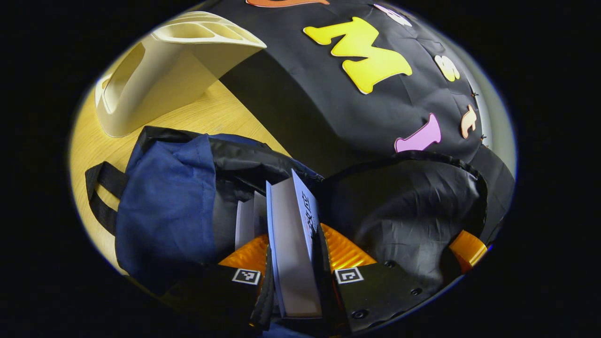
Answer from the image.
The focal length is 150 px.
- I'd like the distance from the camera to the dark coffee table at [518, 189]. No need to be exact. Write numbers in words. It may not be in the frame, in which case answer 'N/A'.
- N/A
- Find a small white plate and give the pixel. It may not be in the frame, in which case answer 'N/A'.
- N/A
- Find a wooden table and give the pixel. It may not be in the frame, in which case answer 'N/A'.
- [220, 112]
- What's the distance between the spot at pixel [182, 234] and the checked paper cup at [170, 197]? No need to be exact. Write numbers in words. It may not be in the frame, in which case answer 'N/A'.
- N/A
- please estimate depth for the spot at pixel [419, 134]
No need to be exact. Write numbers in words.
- Forty-two centimetres.
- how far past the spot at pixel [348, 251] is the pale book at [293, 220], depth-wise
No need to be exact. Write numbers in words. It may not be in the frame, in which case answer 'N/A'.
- Three centimetres.
